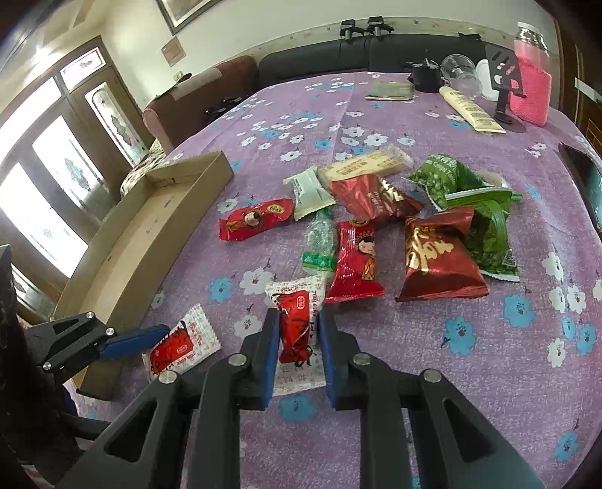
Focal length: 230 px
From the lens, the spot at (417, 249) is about 11.3cm away.
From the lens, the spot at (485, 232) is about 10.5cm away.
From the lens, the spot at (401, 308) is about 12.2cm away.
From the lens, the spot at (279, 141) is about 29.2cm away.
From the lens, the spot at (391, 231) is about 15.5cm away.
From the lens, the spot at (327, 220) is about 15.8cm away.
